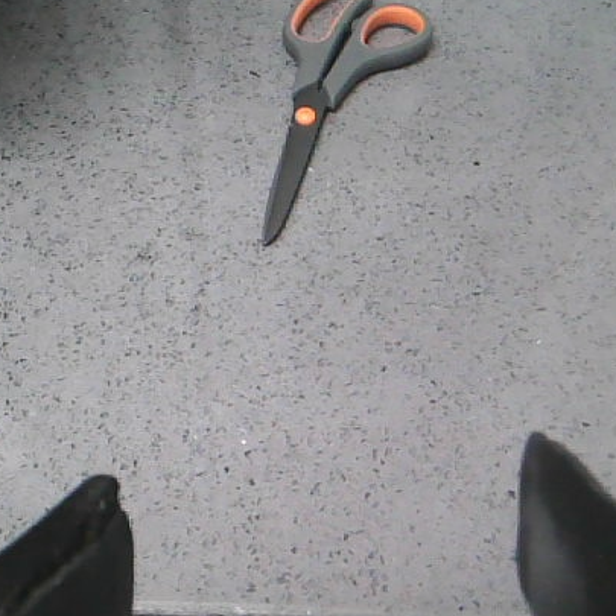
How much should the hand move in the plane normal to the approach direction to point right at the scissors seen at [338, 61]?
0.7 centimetres right, 5.9 centimetres up
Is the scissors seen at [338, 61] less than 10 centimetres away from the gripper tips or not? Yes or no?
no
